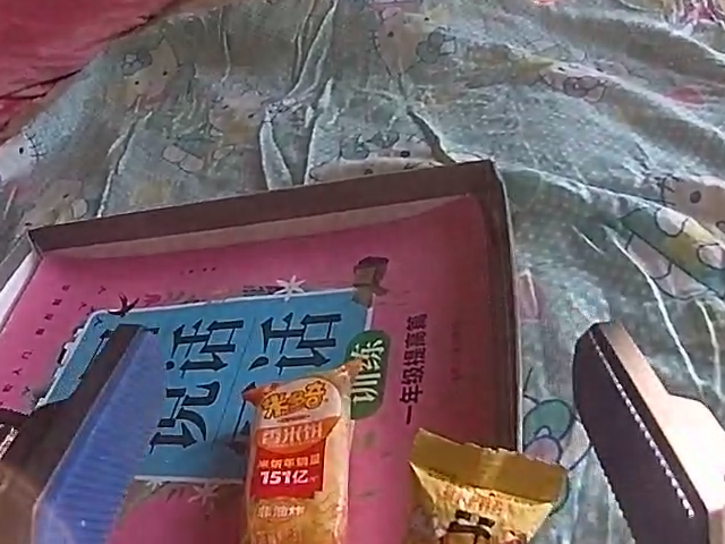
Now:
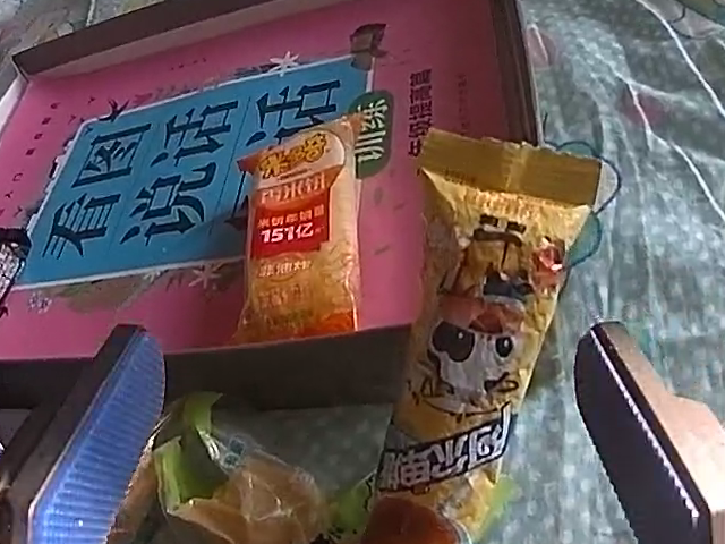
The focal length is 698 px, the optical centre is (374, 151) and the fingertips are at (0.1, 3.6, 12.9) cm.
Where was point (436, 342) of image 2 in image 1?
out of view
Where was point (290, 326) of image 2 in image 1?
out of view
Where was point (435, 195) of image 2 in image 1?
[419, 487]
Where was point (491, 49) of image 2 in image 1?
[484, 301]
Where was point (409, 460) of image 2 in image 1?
out of view
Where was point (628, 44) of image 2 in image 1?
[613, 302]
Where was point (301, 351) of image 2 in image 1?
out of view
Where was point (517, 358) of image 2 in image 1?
out of view
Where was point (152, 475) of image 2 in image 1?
out of view
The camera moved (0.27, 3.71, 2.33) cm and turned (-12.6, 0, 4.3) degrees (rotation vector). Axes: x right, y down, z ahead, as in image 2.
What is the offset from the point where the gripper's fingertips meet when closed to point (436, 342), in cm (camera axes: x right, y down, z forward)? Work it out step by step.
Same point in image 1: out of view, so can't triangulate
Depth by eye: about 14.3 cm
Right of the camera = (x - centre x) * depth / focal length = (436 - 374) * 14.3 / 698 = 1.3 cm
Down from the camera = (y - centre y) * depth / focal length = (342 - 151) * 14.3 / 698 = 3.9 cm
From the fingertips = (right, down, depth) - fingertips = (1.3, 3.9, 14.3) - (0.1, 3.6, 12.9) = (1.2, 0.3, 1.4) cm
Would the fingertips close on that exact spot? maybe
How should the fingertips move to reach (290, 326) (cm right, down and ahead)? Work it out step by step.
Same point in image 1: out of view, so can't triangulate
Depth by eye: about 18.8 cm
Right of the camera: about -2.3 cm
Down from the camera: about 4.9 cm
From the fingertips = (right, down, depth) - fingertips = (-2.3, 4.9, 18.8) - (0.1, 3.6, 12.9) = (-2.4, 1.3, 5.9) cm
Would the fingertips close on that exact spot? no
